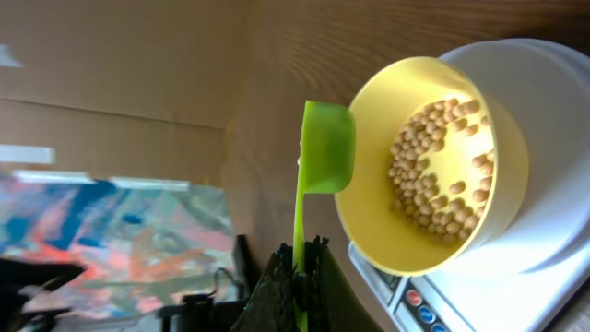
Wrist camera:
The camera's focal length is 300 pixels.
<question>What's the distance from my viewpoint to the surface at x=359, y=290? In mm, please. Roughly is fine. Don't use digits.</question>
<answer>Three hundred ten millimetres.</answer>
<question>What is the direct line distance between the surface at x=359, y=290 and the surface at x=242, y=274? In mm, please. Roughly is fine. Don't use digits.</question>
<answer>Three hundred fifty millimetres.</answer>
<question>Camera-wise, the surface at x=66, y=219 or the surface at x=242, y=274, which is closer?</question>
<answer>The surface at x=242, y=274.</answer>
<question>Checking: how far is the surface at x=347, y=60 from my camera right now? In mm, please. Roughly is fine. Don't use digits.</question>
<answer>Three hundred seventy-three millimetres.</answer>
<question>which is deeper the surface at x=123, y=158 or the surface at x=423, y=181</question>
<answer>The surface at x=123, y=158.</answer>
